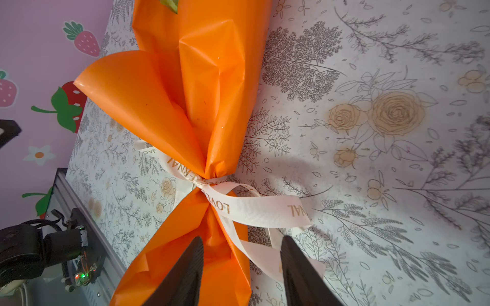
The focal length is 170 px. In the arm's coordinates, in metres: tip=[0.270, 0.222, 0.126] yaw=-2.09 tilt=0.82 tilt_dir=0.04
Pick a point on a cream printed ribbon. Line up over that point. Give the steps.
Cream printed ribbon: pixel (239, 209)
Spot straight below the gripper: (290, 215)
Offset right in the picture ≈ -0.027 m
Offset up in the picture ≈ 0.012 m
Picture right, in the arm's axes = (cos(yaw), sin(yaw)) = (cos(-2.09), sin(-2.09)) = (-0.496, -0.868)
Picture up, in the arm's axes = (-sin(yaw), cos(yaw)) = (0.868, -0.496)
Move = offset right × picture right + offset up × picture up = -0.027 × (-0.496, -0.868) + 0.012 × (0.868, -0.496) = (0.024, 0.017) m
Target = tip + move = (0.270, 0.222) + (0.024, 0.017) = (0.294, 0.239) m
Length of the move = √(0.024² + 0.017²) = 0.029 m
Lined up before the move (within 0.02 m)? 0.029 ≥ 0.02, so no
